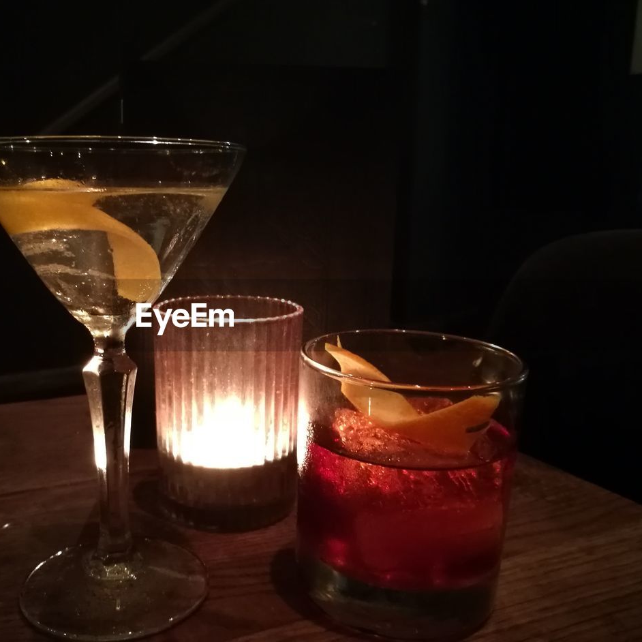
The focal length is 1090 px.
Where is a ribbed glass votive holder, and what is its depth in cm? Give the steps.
Location: (228, 411)
Endpoints: (223, 529), (232, 296)
Apparent span = √((232 - 223)² + (529 - 296)²) = 233 px
Actual span ≈ 9.8 cm
Depth = focal length × actual span / apparent span = 1090 × 9.8 / 233 = 45.8 cm
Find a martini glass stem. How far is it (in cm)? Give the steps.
Location: (111, 440)
Endpoints: (109, 337), (114, 561)
Apparent span = √((114 - 109)² + (561 - 337)²) = 224 px
Actual span ≈ 8.8 cm
Depth = focal length × actual span / apparent span = 1090 × 8.8 / 224 = 42.8 cm
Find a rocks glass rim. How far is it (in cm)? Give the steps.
Location: (407, 386)
Endpoints: (301, 353), (527, 371)
Apparent span = √((527 - 301)² + (371 - 353)²) = 227 px
Actual span ≈ 8.2 cm
Depth = focal length × actual span / apparent span = 1090 × 8.2 / 227 = 39.4 cm
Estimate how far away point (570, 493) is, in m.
0.472
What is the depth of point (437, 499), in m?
0.371
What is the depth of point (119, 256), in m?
0.400
